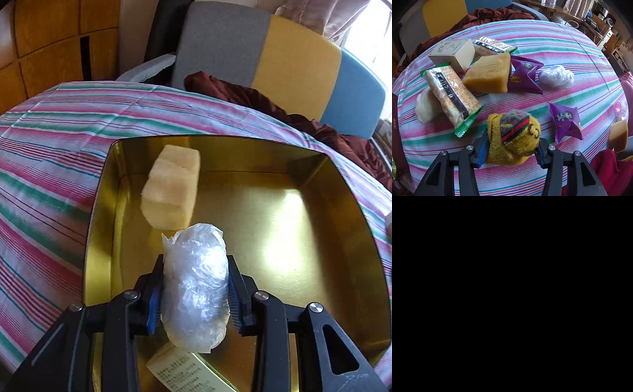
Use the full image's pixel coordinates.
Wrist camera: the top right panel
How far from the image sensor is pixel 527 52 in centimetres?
17.8

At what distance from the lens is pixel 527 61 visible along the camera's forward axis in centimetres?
13.3

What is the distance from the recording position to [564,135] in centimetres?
11.0

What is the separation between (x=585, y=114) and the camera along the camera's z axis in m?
0.133

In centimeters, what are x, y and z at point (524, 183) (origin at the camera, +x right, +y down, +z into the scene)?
(2.0, 11.6, 9.9)

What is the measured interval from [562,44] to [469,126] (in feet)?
1.008

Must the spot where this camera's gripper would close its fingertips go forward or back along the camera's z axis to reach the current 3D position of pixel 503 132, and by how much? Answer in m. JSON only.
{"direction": "back", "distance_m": 0.044}

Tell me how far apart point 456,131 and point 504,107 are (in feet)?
0.248

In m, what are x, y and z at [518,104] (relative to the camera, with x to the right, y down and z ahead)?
(0.012, -0.001, 0.139)

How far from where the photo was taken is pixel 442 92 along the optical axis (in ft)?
0.295

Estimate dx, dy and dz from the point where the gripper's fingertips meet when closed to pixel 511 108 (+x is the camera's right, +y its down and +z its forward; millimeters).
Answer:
(1, -31, 7)

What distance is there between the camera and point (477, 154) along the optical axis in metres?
0.069

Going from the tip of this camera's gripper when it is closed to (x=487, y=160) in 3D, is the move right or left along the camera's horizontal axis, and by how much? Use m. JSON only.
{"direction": "left", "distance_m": 0.027}

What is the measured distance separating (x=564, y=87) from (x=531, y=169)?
138mm

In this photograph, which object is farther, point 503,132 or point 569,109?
point 569,109

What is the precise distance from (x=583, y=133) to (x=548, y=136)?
74 millimetres

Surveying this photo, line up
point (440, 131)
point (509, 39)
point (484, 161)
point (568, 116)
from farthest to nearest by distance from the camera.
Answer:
1. point (509, 39)
2. point (440, 131)
3. point (568, 116)
4. point (484, 161)

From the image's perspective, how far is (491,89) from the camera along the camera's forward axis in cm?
11.8

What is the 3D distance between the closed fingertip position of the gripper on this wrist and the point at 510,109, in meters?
0.030

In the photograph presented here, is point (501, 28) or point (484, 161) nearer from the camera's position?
point (484, 161)

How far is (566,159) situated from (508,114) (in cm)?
7.3

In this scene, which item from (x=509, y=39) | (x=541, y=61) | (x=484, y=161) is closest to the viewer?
(x=484, y=161)

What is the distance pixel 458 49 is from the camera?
0.118 meters

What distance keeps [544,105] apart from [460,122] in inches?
4.81

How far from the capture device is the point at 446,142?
0.381 feet

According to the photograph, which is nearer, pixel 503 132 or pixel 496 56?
pixel 503 132

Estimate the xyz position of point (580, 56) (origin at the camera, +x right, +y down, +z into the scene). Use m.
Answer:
(0.209, -0.146, 0.188)
